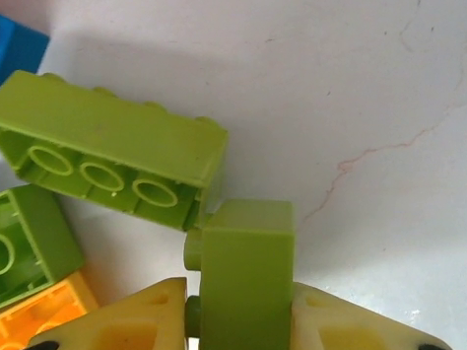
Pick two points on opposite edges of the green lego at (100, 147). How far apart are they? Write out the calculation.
Actual size ≈ 3.2 cm
Endpoints: (86, 198), (115, 96)
Apparent size = √((115 − 86)² + (198 − 96)²) = 106 px
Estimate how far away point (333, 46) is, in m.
0.12
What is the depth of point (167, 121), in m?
0.11
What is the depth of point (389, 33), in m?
0.12
